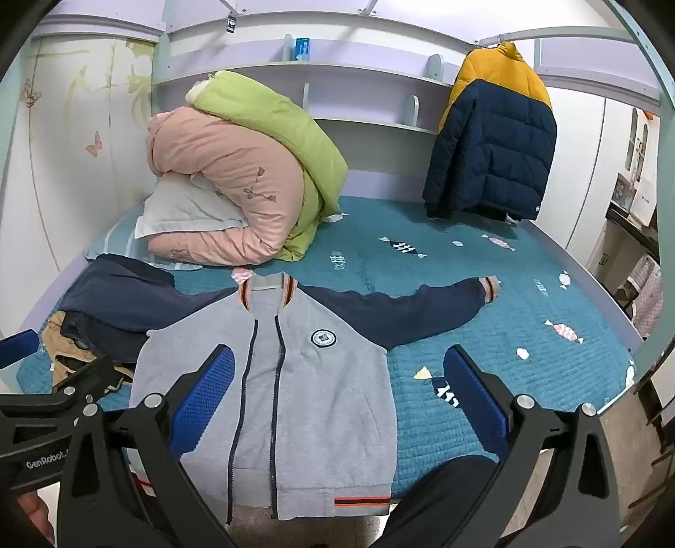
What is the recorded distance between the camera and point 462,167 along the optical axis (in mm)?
825

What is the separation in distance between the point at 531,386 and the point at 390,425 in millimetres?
362

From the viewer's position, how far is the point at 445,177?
885mm

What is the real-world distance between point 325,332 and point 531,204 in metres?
1.036

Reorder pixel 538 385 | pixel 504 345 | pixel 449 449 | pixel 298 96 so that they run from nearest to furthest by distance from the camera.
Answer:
pixel 449 449
pixel 538 385
pixel 504 345
pixel 298 96

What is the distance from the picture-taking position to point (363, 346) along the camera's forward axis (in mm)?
517

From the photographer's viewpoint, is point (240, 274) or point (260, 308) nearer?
point (260, 308)

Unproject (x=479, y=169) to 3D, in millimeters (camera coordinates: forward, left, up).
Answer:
(843, -551, 413)

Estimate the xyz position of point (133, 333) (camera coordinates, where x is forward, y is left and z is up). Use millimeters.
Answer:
(389, 402, -115)

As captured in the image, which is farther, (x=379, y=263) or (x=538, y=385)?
(x=379, y=263)

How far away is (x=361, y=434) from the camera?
14.26 inches

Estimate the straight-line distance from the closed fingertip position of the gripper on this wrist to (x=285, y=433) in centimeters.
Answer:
32.0

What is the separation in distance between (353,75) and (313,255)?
809mm

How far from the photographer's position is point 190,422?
0.068m

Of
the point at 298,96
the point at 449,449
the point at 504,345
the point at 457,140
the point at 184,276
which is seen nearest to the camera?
the point at 449,449

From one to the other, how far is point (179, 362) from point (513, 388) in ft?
2.257

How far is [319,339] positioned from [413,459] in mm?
296

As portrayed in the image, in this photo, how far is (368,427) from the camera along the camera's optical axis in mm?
373

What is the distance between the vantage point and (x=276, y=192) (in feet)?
2.083

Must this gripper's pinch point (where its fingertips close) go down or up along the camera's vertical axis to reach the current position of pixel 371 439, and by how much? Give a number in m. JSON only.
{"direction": "down", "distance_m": 0.226}

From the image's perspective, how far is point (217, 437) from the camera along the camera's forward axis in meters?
0.322

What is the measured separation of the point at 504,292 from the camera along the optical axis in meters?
0.703

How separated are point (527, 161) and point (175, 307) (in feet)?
4.292

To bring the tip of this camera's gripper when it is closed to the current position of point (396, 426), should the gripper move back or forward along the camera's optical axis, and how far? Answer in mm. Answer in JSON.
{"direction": "forward", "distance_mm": 245}

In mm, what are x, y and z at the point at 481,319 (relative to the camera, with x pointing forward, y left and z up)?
(608, -383, -117)

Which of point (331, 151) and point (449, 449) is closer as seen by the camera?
point (449, 449)

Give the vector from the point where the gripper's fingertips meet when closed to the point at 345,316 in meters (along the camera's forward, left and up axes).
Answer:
(0.457, -0.018, -0.056)
